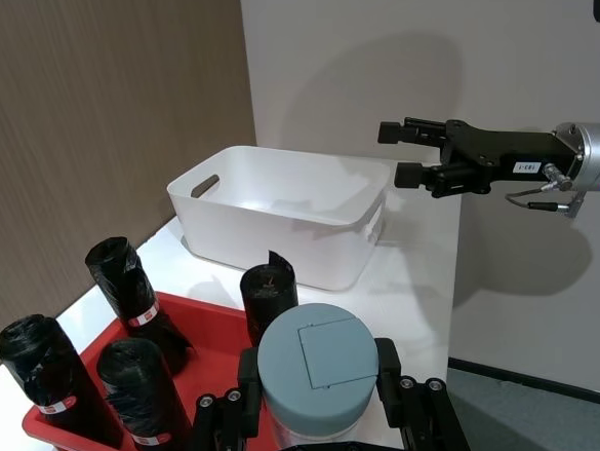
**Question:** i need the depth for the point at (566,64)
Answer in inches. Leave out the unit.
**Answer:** 28.8

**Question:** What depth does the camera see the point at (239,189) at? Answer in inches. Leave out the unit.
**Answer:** 29.5

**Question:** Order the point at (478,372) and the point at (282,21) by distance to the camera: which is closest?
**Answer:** point at (282,21)

